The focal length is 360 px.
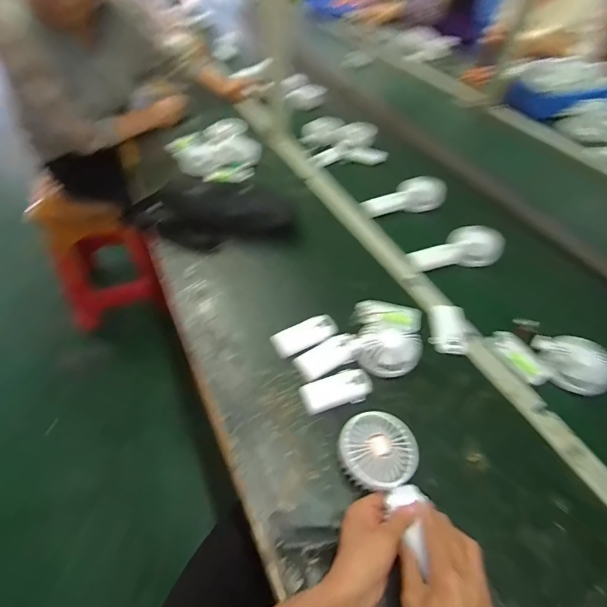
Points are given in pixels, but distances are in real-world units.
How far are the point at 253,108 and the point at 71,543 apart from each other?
1466 millimetres

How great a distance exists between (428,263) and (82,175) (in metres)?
1.121

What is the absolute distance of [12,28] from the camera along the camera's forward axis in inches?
30.19

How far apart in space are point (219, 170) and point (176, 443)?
837 millimetres

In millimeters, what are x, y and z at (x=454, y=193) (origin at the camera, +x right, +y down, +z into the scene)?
(442, -321, 1046)

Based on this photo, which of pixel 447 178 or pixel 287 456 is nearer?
pixel 287 456

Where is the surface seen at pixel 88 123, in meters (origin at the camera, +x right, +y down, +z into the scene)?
(-0.559, -0.468, 0.930)

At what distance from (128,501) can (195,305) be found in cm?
81.9

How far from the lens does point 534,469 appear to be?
1.521ft

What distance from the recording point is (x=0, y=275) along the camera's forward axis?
5.330 feet

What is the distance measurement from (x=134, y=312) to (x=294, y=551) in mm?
1280

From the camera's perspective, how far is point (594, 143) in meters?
1.155

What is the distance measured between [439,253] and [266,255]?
0.352m

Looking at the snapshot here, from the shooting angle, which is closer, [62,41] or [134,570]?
[62,41]

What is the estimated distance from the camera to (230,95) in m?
1.274

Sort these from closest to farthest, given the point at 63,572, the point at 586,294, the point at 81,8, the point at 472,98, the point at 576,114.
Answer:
the point at 586,294, the point at 81,8, the point at 63,572, the point at 576,114, the point at 472,98

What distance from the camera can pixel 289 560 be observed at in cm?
39.6

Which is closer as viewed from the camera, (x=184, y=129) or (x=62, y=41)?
(x=62, y=41)

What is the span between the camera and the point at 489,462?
0.500 meters

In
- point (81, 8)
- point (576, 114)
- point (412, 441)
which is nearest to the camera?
point (412, 441)

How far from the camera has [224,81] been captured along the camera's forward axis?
1.247 m

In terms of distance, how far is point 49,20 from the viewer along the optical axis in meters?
0.782

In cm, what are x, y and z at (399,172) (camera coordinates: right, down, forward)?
(29.8, -40.6, 110.3)
